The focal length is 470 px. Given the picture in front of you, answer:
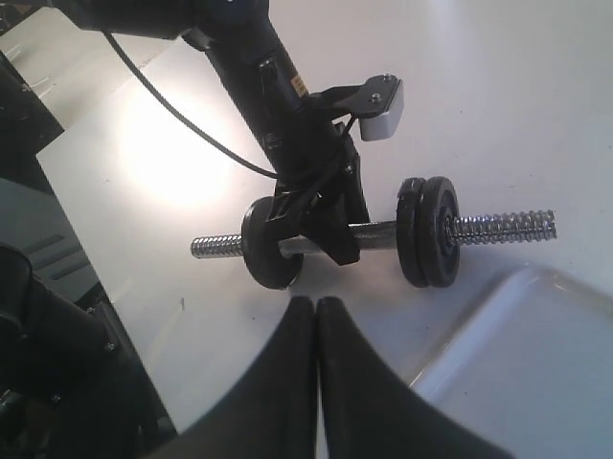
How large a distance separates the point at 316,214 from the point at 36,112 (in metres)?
1.089

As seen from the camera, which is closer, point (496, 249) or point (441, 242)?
point (441, 242)

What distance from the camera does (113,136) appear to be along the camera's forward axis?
881mm

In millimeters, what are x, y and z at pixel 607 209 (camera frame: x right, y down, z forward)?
(258, 2, 406)

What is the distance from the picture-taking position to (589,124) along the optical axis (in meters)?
0.473

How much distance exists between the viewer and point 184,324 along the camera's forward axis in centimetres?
51.1

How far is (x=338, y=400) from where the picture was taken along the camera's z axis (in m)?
0.073

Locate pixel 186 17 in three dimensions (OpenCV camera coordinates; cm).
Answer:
(-7.6, -12.1, 30.4)

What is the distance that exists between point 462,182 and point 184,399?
348mm

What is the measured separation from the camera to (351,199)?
1.308 ft

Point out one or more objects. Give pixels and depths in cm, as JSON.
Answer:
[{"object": "bar", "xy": [378, 230], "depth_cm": 38.4}]

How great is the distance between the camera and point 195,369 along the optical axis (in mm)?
468

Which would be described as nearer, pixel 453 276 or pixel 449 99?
pixel 453 276

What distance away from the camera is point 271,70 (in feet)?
1.091

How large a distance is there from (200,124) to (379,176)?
369 millimetres

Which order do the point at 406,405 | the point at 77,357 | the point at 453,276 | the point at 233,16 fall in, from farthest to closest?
the point at 77,357 > the point at 453,276 > the point at 233,16 > the point at 406,405

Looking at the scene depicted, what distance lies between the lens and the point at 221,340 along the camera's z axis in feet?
1.566

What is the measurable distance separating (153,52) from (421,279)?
3.061 feet
